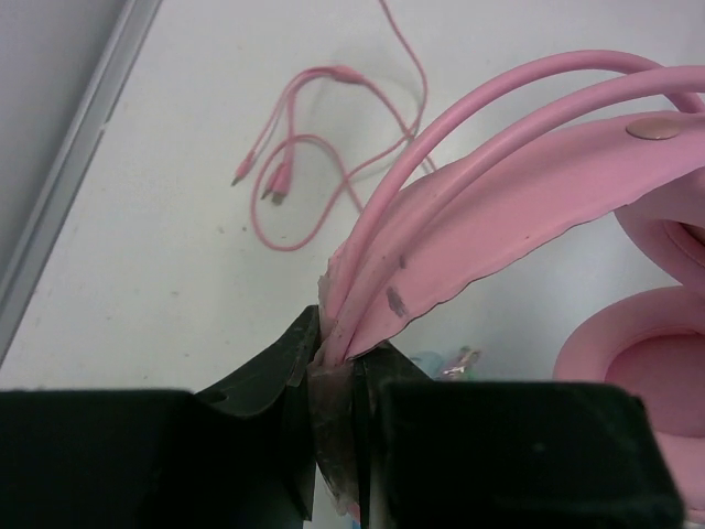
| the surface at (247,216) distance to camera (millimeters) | 492 |
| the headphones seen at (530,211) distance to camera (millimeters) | 100 |
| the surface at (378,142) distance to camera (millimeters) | 490 |
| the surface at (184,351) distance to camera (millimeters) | 481 |
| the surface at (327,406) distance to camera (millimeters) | 106 |
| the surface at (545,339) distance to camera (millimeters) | 457 |
